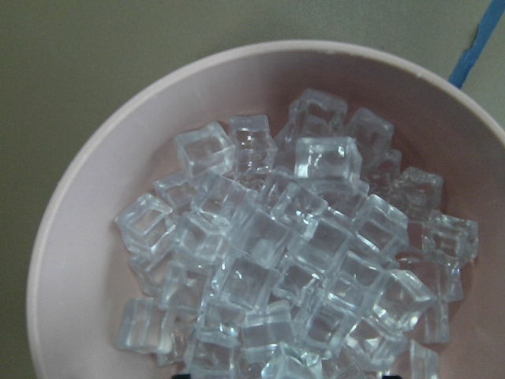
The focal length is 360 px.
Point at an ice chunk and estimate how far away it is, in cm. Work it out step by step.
Location: (206, 149)
Edge pixels: (180, 161), (232, 143)
Size in pixels = √((232 - 180)² + (161 - 143)²) = 55 px
Actual size ≈ 2.7 cm
Depth = focal length × actual size / size in pixels = 360 × 2.7 / 55 = 17.7 cm
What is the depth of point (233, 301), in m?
0.173
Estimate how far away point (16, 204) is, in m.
0.228
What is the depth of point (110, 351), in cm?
17.4
